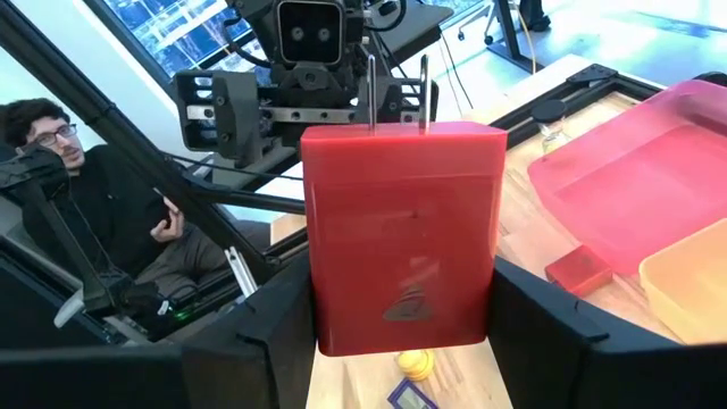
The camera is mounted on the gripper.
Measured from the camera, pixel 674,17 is 215 cm away.
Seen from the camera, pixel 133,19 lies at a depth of 251 cm.
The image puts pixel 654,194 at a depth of 48 cm.
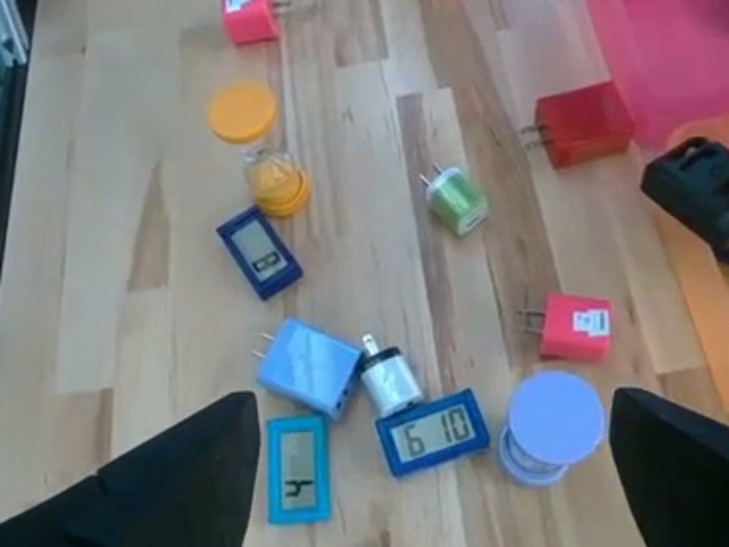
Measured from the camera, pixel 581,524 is 36 cm away.
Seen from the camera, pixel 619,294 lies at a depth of 41 cm.
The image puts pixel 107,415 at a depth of 43 cm.
